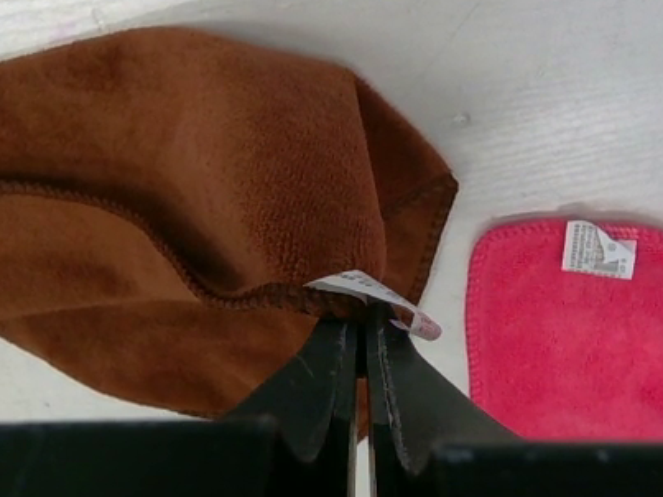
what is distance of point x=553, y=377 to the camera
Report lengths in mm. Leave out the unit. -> 263
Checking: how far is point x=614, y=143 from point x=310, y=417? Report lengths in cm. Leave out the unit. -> 18.4
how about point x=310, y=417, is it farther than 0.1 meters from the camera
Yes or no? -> No.
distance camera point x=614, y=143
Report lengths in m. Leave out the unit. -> 0.223
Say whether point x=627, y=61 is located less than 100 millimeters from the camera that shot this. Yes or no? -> No.
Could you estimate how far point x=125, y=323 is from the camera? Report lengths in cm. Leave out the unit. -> 27.5
